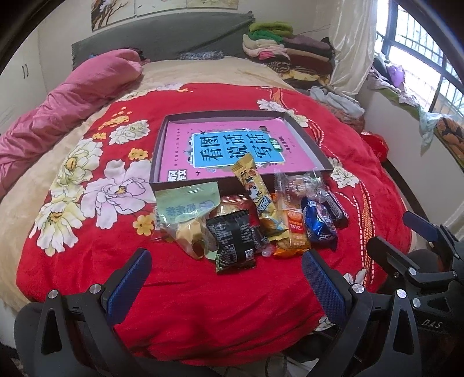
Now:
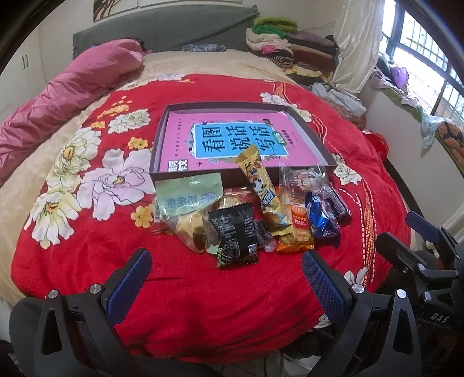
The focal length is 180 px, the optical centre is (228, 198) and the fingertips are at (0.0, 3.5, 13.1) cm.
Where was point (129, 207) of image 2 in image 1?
[131, 216]
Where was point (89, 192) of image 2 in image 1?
[92, 202]
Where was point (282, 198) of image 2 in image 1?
[278, 204]
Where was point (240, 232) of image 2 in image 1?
[237, 238]
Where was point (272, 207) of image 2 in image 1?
[268, 213]
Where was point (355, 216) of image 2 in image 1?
[353, 218]
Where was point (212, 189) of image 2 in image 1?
[209, 198]
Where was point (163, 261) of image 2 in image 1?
[164, 266]
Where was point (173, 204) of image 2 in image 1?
[173, 213]
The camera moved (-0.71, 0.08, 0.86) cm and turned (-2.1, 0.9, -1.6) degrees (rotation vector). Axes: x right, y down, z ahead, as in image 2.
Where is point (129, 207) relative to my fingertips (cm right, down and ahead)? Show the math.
Same point in image 1: (131, 216)
Lens distortion: too large to triangulate
Depth ≈ 20.4 cm
Right of the camera ≈ -12.6 cm
Down from the camera ≈ 1.1 cm
From the fingertips = (right, down, depth) − fingertips = (-12.6, 1.1, 20.4) − (0.0, 3.5, 13.1) = (-12.6, -2.4, 7.3) cm
Would closing now pinch that exact spot? no
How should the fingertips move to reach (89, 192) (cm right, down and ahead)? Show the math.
Same point in image 1: (92, 202)
Lens distortion: too large to triangulate
Depth ≈ 21.6 cm
Right of the camera ≈ -21.4 cm
Down from the camera ≈ -0.9 cm
From the fingertips = (right, down, depth) − fingertips = (-21.4, -0.9, 21.6) − (0.0, 3.5, 13.1) = (-21.4, -4.4, 8.5) cm
Would closing now pinch that exact spot? no
